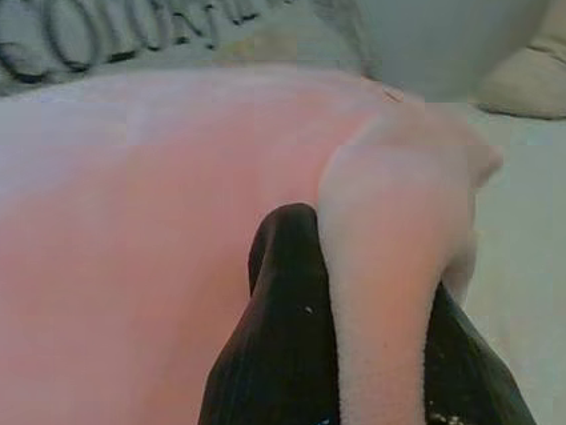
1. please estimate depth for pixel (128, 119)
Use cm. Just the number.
16.1
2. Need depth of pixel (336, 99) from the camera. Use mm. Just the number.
154
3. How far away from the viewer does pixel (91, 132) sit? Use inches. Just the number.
6.2
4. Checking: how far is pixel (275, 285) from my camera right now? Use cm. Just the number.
6.7
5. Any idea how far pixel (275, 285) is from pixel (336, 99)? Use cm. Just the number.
9.7
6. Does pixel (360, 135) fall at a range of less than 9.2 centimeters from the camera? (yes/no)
no
